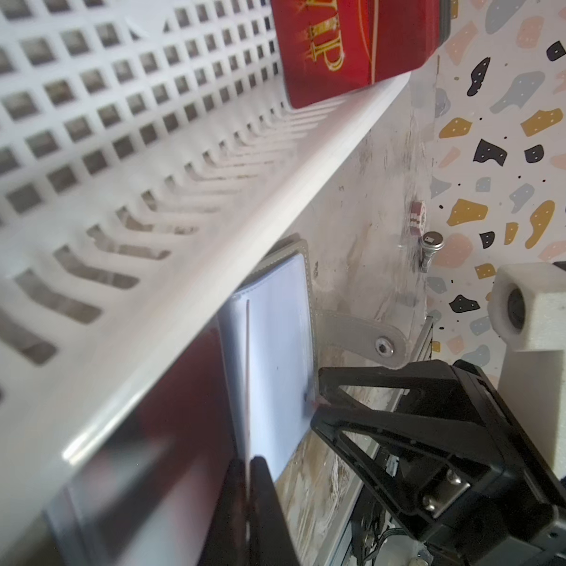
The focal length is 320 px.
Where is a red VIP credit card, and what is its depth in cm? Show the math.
Pixel: (351, 44)
Edges: (281, 54), (432, 54)
Apparent size = 432 - 281 = 151 px
True size ≈ 5.7 cm
Distance from the camera = focal length · true size / apparent size = 320 · 5.7 / 151 = 12.1 cm
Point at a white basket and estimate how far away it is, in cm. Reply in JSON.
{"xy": [42, 207], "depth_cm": 7.3}
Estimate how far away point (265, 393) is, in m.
0.144
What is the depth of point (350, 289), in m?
0.240
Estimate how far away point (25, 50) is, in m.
0.067
